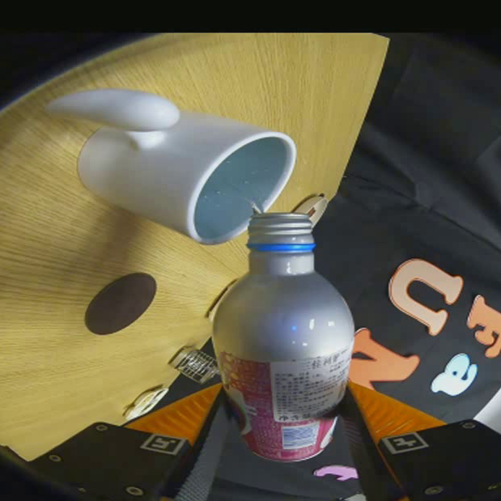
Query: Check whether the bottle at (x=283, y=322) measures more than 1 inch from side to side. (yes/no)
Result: yes
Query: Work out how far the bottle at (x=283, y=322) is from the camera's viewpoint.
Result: 0.097 meters
